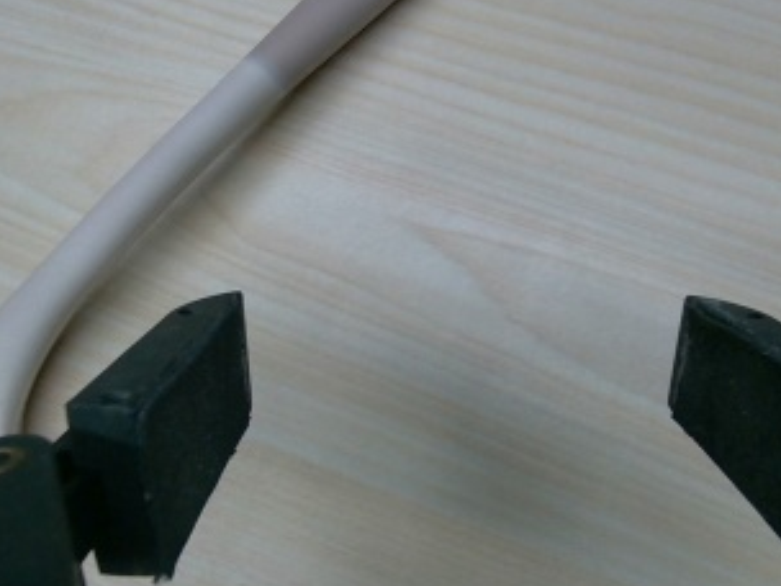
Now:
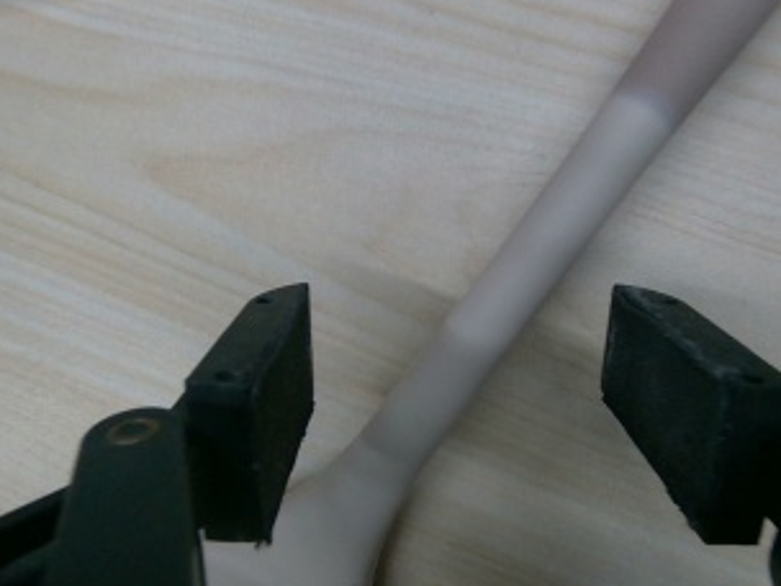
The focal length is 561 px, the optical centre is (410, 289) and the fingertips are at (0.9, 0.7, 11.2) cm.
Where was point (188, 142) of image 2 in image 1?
out of view
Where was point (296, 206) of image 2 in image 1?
[26, 143]
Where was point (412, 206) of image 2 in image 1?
[116, 145]
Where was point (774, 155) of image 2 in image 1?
[382, 117]
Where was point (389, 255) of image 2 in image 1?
[94, 179]
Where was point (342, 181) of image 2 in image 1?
[66, 126]
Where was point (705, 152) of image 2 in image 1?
[333, 113]
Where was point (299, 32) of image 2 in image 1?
[48, 22]
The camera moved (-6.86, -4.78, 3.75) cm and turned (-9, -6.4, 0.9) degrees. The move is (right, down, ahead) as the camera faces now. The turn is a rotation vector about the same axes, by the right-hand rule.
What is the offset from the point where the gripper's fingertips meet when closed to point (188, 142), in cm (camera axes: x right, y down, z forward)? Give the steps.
In image 1: out of view, so can't triangulate
Estimated depth ≈ 13.2 cm
Right of the camera = (x − centre x) × depth ÷ focal length = (188 − 410) × 13.2 ÷ 561 = -5.2 cm
Down from the camera = (y − centre y) × depth ÷ focal length = (142 − 289) × 13.2 ÷ 561 = -3.5 cm
Offset = (right, down, depth) − fingertips = (-5.2, -3.5, 13.2) − (0.9, 0.7, 11.2) = (-6.1, -4.2, 2.0) cm
If I closed now, would that point be between the fingertips? no
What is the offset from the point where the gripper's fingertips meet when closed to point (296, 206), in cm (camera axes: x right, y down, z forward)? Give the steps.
In image 1: (26, 143)
Lens distortion: small
Corrected for the turn = (26, 143) rotated by (9, 6.4, -0.9) degrees = (92, 63)
Parallax in x = 92 − 296 = -204 px
Pixels from centre = 92 − 410 = -318 px
Depth = (focal length × move right − pixels from centre × move ahead) ÷ parallax = (561 × (-6.86) − (-318) × 3.75) ÷ (-204) = (-3848.46 − (-1192.5)) ÷ (-204) = -2655.96 ÷ (-204) = 13.0 cm
Right of the camera = (x − centre x) × depth ÷ focal length = (296 − 410) × 13.0 ÷ 561 = -2.6 cm
Down from the camera = (y − centre y) × depth ÷ focal length = (206 − 289) × 13.0 ÷ 561 = -1.9 cm
Offset = (right, down, depth) − fingertips = (-2.6, -1.9, 13.0) − (0.9, 0.7, 11.2) = (-3.5, -2.6, 1.8) cm
If I closed now, would that point be between the fingertips? no
